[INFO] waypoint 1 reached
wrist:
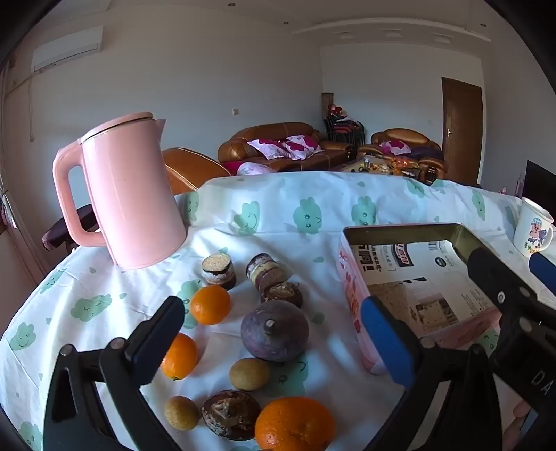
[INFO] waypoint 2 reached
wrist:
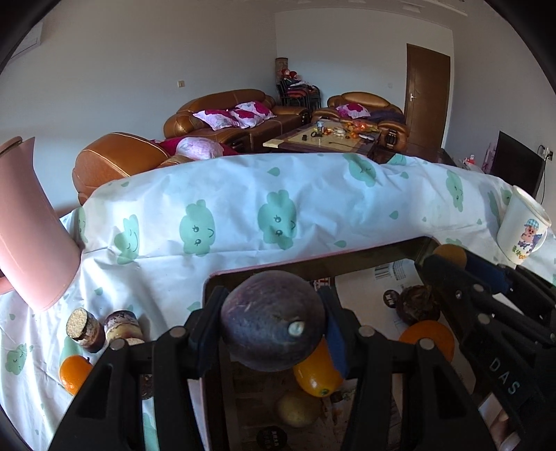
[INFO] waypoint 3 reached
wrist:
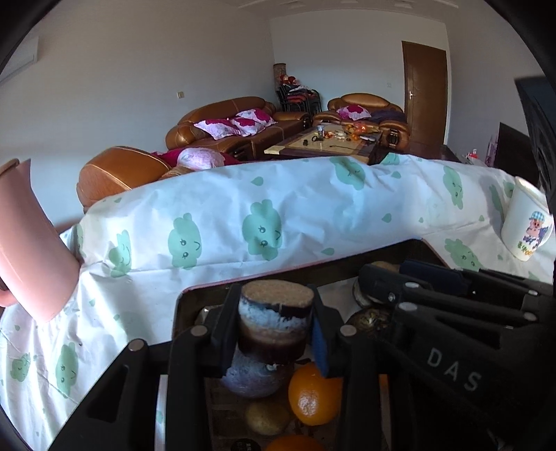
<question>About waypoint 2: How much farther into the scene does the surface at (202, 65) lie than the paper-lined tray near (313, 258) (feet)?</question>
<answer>Looks like 6.4 feet.</answer>
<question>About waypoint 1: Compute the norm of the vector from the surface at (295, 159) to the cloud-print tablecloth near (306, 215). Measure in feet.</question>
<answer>roughly 7.6 feet</answer>
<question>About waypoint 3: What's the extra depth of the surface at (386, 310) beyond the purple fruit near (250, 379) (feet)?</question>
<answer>Around 0.1 feet, I think.</answer>
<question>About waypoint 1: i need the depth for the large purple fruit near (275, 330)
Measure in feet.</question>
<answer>It's 0.4 feet away.</answer>
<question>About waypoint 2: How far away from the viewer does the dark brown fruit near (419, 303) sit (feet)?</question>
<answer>Depth: 0.4 feet.</answer>
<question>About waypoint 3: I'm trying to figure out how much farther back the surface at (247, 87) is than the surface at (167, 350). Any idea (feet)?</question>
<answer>The surface at (247, 87) is farther by 9.7 feet.</answer>
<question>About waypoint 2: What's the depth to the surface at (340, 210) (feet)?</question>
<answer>Looks like 0.8 feet.</answer>
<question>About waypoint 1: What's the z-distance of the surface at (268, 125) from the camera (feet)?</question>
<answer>Close to 9.2 feet.</answer>
